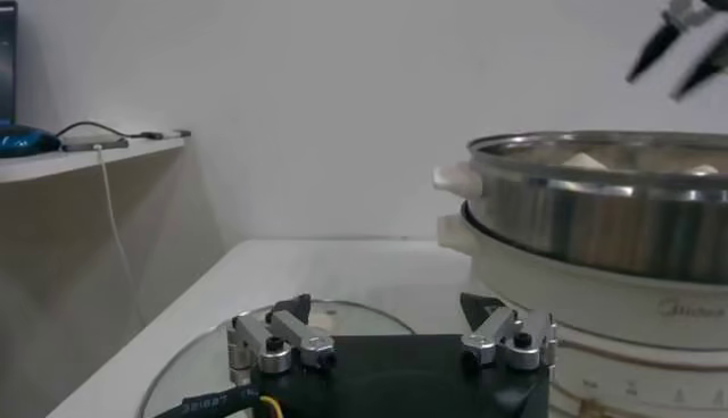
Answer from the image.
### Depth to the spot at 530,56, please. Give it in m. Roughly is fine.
0.62 m

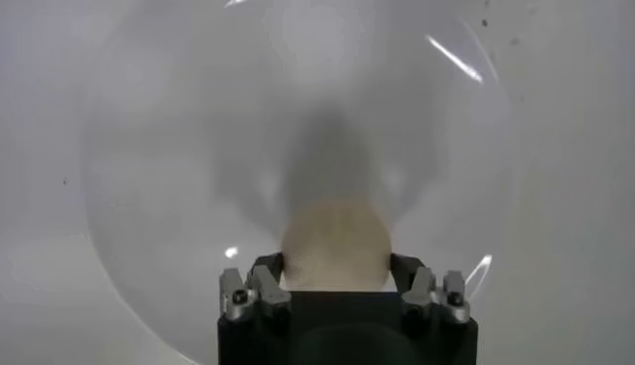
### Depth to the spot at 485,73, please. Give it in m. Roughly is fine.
0.25 m

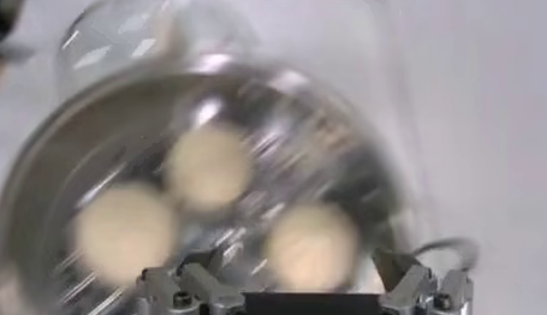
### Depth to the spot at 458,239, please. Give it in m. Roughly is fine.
0.51 m

